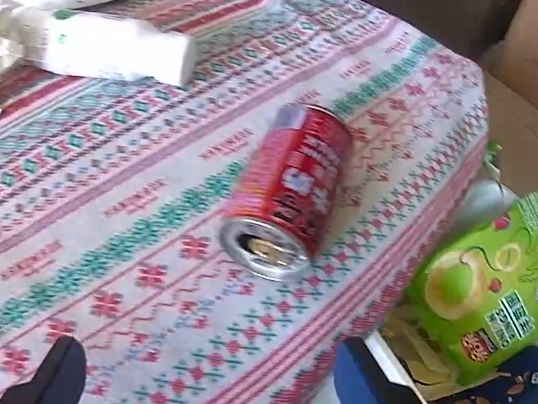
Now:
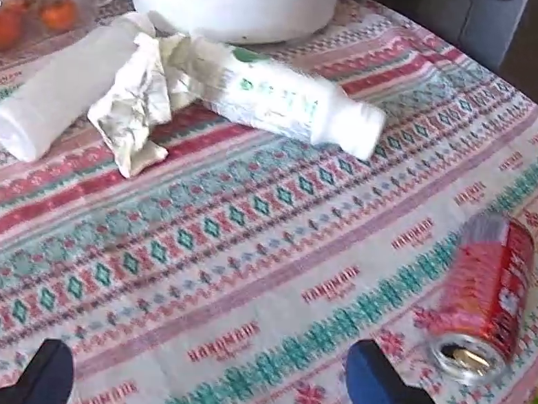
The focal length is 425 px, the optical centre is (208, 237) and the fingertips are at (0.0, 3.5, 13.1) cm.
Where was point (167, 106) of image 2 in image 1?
out of view
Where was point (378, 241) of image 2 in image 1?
[186, 155]
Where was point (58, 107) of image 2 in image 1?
out of view
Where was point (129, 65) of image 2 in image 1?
out of view
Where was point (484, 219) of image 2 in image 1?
[283, 111]
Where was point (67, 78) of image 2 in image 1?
out of view
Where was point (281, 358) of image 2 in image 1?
[80, 269]
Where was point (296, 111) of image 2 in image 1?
[107, 53]
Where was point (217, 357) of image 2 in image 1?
[24, 274]
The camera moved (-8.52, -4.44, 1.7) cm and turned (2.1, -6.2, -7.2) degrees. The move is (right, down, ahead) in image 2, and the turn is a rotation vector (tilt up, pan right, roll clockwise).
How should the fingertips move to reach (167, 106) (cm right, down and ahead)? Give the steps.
Match in image 1: out of view, so can't triangulate
Depth ≈ 26.5 cm
Right of the camera ≈ -2.7 cm
Down from the camera ≈ -8.5 cm
From the fingertips = (right, down, depth) - fingertips = (-2.7, -8.5, 26.5) - (0.0, 3.5, 13.1) = (-2.7, -12.0, 13.4) cm
Between the fingers? no
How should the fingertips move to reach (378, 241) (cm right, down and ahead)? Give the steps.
Match in image 1: (186, 155)
Lens distortion: too large to triangulate
Depth ≈ 25.0 cm
Right of the camera ≈ 10.6 cm
Down from the camera ≈ 0.2 cm
From the fingertips = (right, down, depth) - fingertips = (10.6, 0.2, 25.0) - (0.0, 3.5, 13.1) = (10.6, -3.3, 11.9) cm
Between the fingers? no
